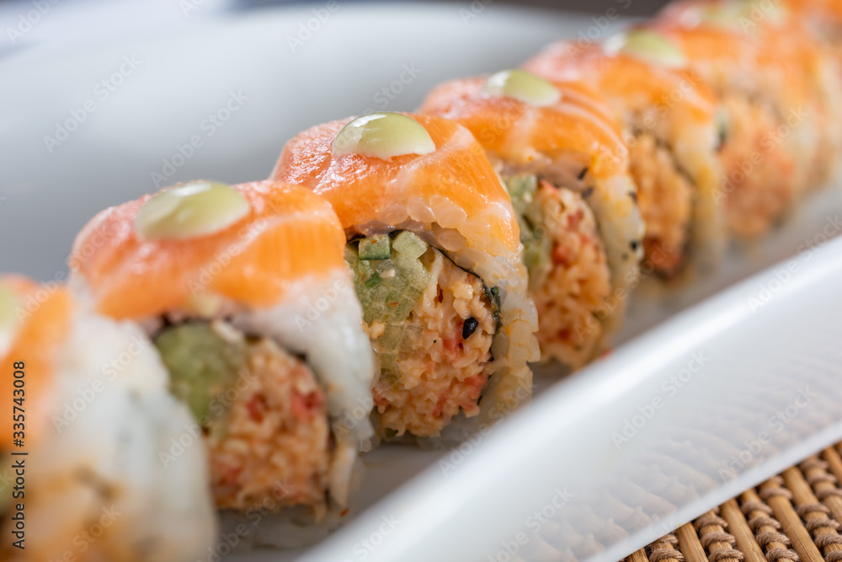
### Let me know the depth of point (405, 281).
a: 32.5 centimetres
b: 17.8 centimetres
b

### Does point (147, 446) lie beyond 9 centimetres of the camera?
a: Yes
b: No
a

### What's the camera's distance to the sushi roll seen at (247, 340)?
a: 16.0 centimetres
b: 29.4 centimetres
a

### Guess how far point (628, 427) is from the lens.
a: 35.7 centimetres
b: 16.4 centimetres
b

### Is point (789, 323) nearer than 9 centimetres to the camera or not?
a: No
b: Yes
a

